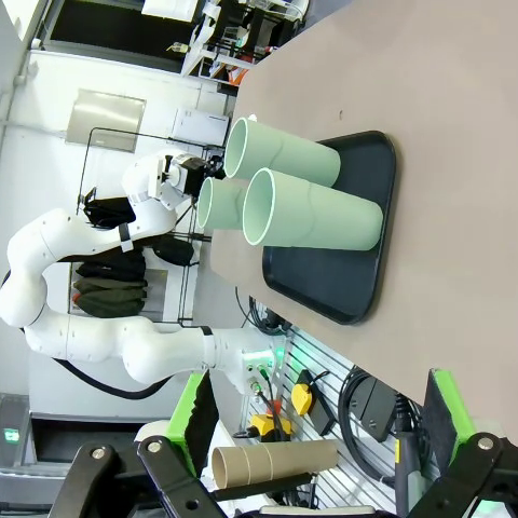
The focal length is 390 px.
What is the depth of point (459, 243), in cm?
38.2
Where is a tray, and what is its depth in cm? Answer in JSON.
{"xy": [334, 283], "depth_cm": 56.7}
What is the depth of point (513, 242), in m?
0.326
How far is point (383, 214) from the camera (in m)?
0.475
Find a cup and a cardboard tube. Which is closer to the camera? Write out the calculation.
Cup: at (257, 146), depth ~ 49.7 cm
Cardboard tube: at (269, 461), depth ~ 67.0 cm
Comparison: 49.7 < 67.0
Answer: cup
